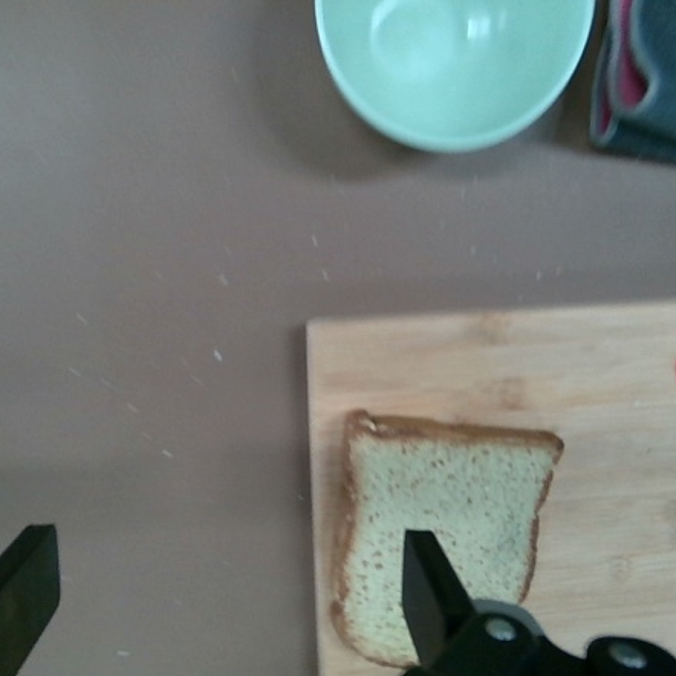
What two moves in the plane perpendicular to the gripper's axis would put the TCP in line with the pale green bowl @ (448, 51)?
Right 9.8 cm, up 18.0 cm.
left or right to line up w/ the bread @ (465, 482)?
Right.
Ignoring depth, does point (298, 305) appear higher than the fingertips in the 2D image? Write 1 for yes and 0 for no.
1.
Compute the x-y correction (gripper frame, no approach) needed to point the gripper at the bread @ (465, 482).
Right 11.3 cm, down 3.8 cm.
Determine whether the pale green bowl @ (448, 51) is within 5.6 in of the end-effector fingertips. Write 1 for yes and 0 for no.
0
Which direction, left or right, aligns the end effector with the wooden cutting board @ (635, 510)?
Right.
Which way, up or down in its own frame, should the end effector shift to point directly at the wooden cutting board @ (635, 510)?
Down.
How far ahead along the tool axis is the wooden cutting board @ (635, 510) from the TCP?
16.7 cm.
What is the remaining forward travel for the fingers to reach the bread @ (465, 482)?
14.2 cm.
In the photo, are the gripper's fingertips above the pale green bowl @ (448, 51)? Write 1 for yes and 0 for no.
0.
